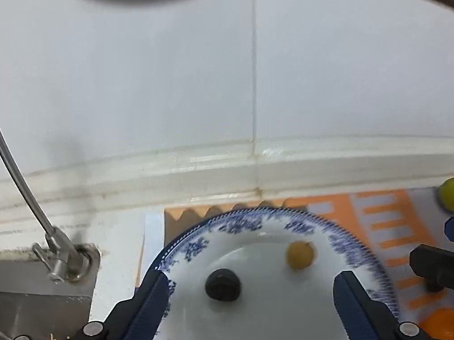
Should the camera swing right or left to carry the small yellow fruit at (x=301, y=255) away from the centre of the view?
Left
Between the claim that the orange fruit at (x=443, y=323) is further left than the small yellow fruit at (x=301, y=255) and the claim that the small yellow fruit at (x=301, y=255) is further left than the orange fruit at (x=443, y=323), which is mistaken, the first claim or the second claim?
The first claim
If this image were projected onto a see-through screen, is the blue-and-white plate at (x=361, y=257) on the right or left for viewers behind the screen?
Left
If you subtract the horizontal image position of the orange fruit at (x=443, y=323) from that of the dark round fruit at (x=222, y=286), measured from the left edge, is the result positive?
No
